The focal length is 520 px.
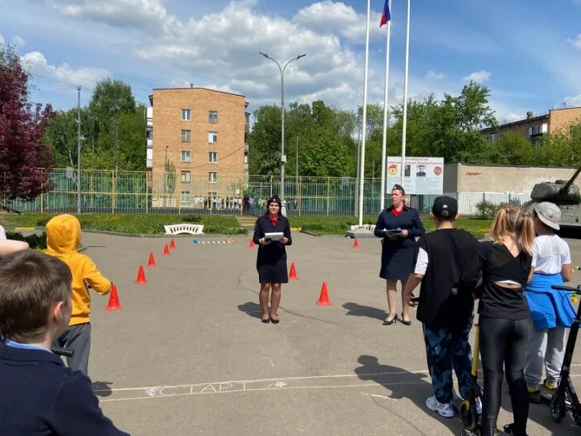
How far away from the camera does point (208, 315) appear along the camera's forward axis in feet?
26.2

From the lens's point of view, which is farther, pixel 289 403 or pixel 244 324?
pixel 244 324

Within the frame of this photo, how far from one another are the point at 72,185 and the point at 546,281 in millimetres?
38377

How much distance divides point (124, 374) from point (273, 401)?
1.72m

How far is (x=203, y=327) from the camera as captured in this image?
727 centimetres

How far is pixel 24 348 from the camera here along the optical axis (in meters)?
1.74

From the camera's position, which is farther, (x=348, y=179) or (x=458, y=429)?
(x=348, y=179)

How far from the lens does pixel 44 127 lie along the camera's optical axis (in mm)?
14672

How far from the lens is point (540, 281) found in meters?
4.75

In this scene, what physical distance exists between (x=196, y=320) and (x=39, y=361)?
6.13m

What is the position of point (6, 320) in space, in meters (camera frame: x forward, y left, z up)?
(1.77, 0.99, -0.36)

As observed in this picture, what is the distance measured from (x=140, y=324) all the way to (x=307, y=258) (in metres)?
8.89

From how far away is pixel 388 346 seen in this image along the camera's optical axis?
6.46 m

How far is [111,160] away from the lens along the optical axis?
68271mm

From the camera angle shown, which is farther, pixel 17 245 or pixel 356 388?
pixel 356 388

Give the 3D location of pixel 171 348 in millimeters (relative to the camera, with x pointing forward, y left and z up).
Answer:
(6236, 1444, -1588)

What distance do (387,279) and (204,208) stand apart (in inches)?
1287

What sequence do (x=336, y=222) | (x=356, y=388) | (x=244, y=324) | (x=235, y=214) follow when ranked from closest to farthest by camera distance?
(x=356, y=388) < (x=244, y=324) < (x=336, y=222) < (x=235, y=214)

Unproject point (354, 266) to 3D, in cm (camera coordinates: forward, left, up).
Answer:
(1412, -175, -134)

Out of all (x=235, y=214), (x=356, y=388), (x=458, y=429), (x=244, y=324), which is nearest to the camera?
(x=458, y=429)

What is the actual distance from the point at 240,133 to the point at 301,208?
72.9ft

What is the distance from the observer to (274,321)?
7570mm

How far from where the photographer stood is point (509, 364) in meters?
3.70
